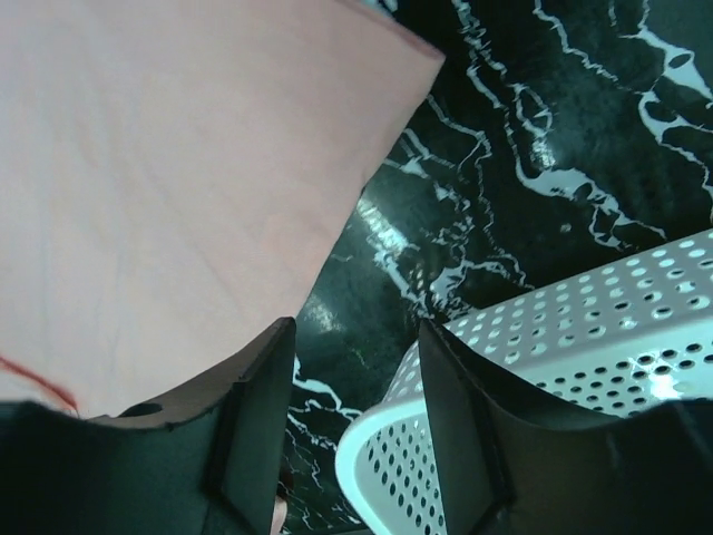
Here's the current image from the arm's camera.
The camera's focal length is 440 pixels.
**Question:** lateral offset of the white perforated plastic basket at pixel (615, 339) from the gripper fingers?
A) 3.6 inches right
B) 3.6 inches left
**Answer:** A) 3.6 inches right

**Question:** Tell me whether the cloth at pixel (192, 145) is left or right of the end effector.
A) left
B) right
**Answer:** A) left

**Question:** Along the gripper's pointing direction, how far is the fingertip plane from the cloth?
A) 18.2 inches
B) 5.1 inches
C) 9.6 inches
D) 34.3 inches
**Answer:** B) 5.1 inches

